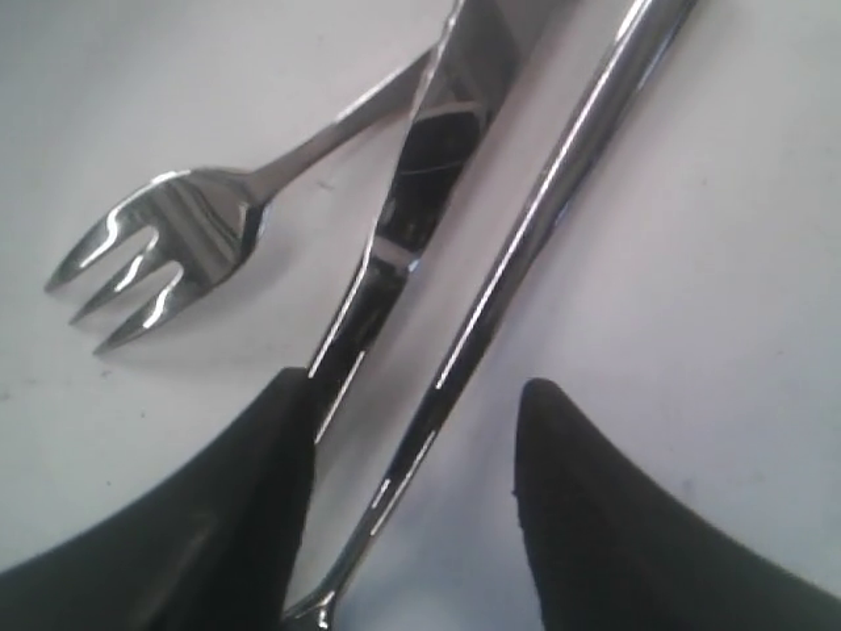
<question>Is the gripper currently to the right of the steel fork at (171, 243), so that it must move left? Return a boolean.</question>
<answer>true</answer>
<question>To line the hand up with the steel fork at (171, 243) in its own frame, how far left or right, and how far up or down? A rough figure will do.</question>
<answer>0.05 metres left, 0.03 metres up</answer>
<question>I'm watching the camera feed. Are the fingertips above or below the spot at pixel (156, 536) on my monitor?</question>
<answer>above</answer>
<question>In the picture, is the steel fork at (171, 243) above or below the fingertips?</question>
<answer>above</answer>
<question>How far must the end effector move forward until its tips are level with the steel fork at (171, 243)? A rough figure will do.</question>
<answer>about 0.04 metres</answer>
